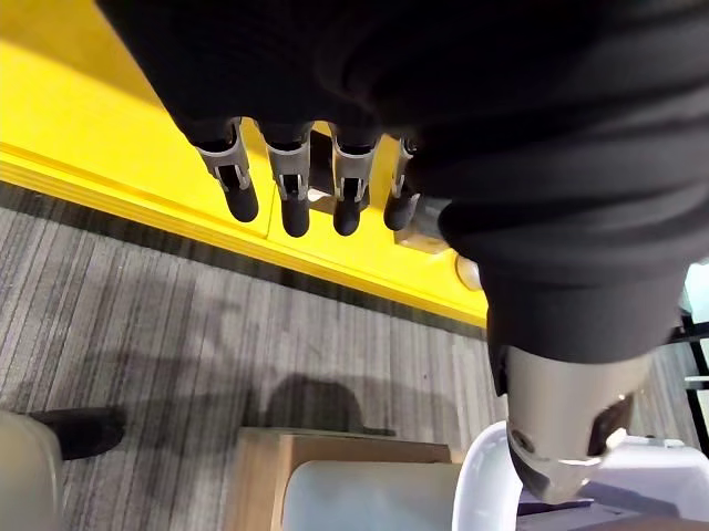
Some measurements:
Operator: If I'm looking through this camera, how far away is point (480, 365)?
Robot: 0.945 metres
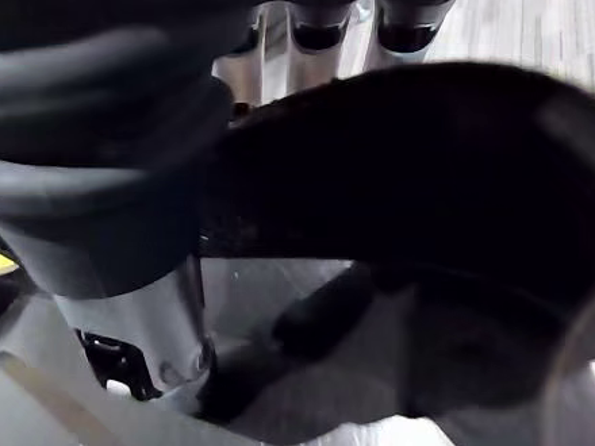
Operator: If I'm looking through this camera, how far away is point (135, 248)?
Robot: 0.059 metres
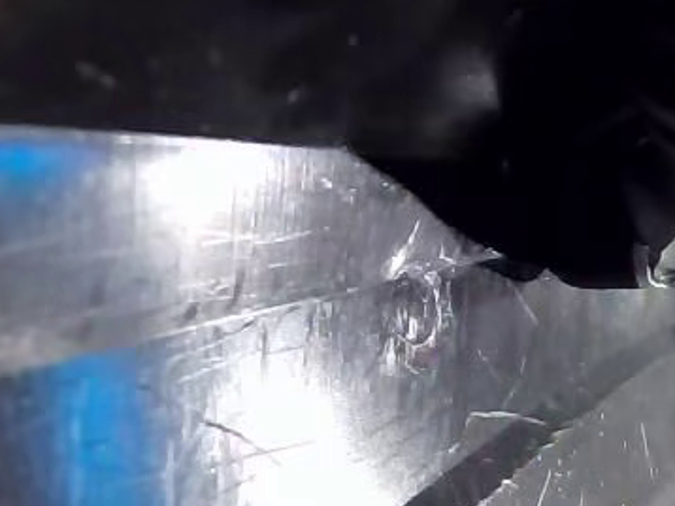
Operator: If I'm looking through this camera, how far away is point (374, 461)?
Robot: 0.075 metres
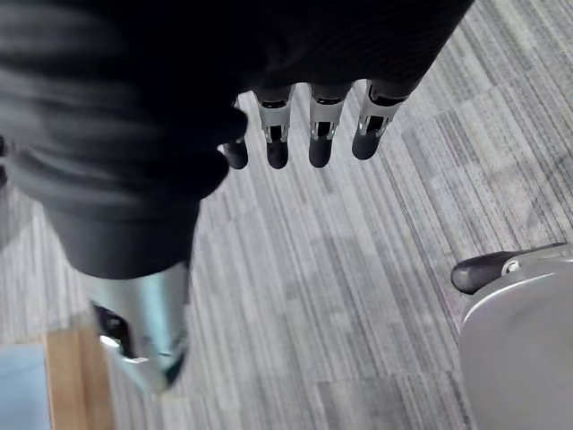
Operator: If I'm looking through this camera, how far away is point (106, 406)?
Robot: 1.104 metres
